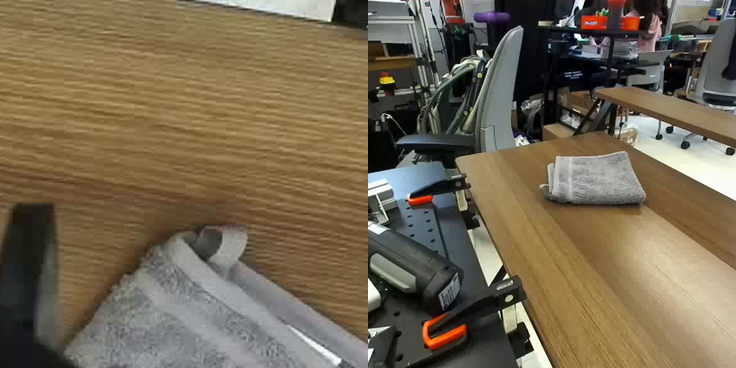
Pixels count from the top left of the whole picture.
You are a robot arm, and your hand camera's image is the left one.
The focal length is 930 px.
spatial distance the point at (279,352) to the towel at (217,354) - 1.4 inches
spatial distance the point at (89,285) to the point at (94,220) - 1.6 inches
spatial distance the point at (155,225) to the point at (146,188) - 0.9 inches
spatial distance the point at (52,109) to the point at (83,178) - 1.7 inches
